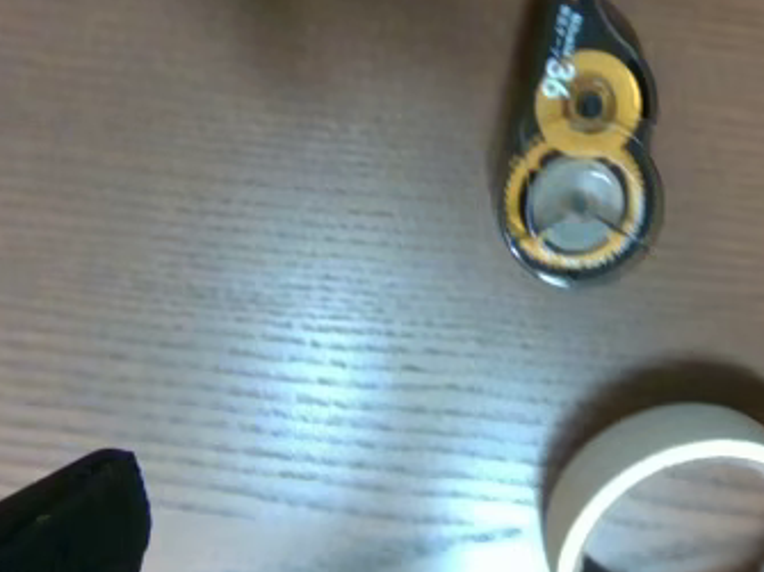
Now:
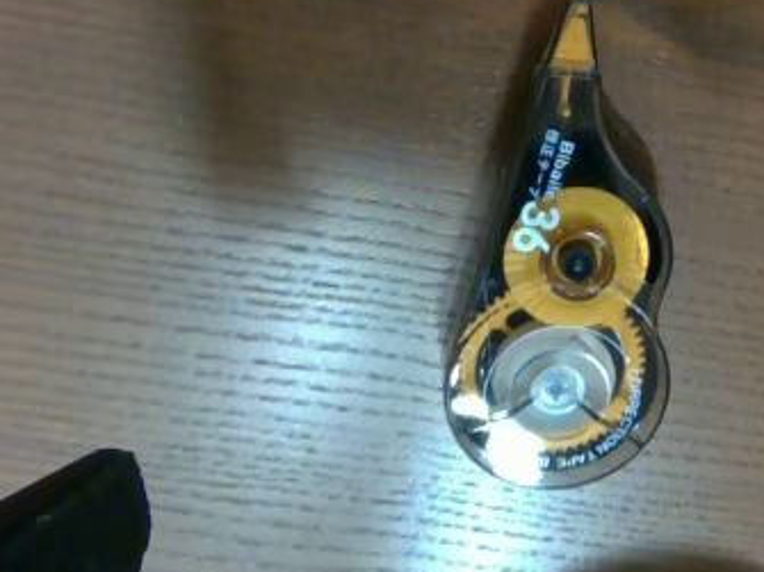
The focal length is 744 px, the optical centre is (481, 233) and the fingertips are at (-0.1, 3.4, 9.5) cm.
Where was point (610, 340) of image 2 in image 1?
[617, 168]
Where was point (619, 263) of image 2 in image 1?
[619, 106]
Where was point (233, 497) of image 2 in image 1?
[336, 327]
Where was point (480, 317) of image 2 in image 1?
[517, 159]
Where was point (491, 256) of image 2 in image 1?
[524, 108]
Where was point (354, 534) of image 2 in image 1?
[429, 355]
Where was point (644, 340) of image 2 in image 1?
[642, 166]
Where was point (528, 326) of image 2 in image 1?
[556, 161]
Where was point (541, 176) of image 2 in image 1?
[559, 40]
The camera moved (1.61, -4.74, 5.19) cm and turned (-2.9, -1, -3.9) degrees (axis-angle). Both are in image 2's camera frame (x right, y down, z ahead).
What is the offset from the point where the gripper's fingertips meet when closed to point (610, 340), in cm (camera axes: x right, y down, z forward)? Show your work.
Match in image 1: (617, 168)
Lens distortion: small
Corrected for the turn = (617, 168) rotated by (2.9, 1, 3.9) degrees = (637, 140)
Parallax in y = 140 - 340 = -200 px
Pixels from centre = 140 - 233 = -93 px
Depth = (focal length * move down - pixels from centre * move ahead) / parallax = (744 * (-4.74) - (-93) * 5.19) / (-200) = (-3526.56 - (-482.67)) / (-200) = -3043.89 / (-200) = 15.2 cm
Right of the camera = (x - centre x) * depth / focal length = (610 - 481) * 15.2 / 744 = 2.6 cm
Down from the camera = (y - centre y) * depth / focal length = (340 - 233) * 15.2 / 744 = 2.2 cm
Offset = (right, down, depth) - fingertips = (2.6, 2.2, 15.2) - (-0.1, 3.4, 9.5) = (2.7, -1.2, 5.7) cm
Is that point where the fingertips would close? no
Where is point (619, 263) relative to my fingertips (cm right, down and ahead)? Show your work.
Match in image 1: (619, 106)
Lens distortion: small
Corrected for the turn = (619, 106) rotated by (2.9, 1, 3.9) degrees = (644, 77)
Parallax in y = 77 - 263 = -186 px
Pixels from centre = 77 - 233 = -156 px
Depth = (focal length * move down - pixels from centre * move ahead) / parallax = (744 * (-4.74) - (-156) * 5.19) / (-186) = (-3526.56 - (-809.64)) / (-186) = -2716.92 / (-186) = 14.6 cm
Right of the camera = (x - centre x) * depth / focal length = (619 - 481) * 14.6 / 744 = 2.7 cm
Down from the camera = (y - centre y) * depth / focal length = (263 - 233) * 14.6 / 744 = 0.6 cm
Offset = (right, down, depth) - fingertips = (2.7, 0.6, 14.6) - (-0.1, 3.4, 9.5) = (2.8, -2.8, 5.1) cm
Is that point where the fingertips would close? no
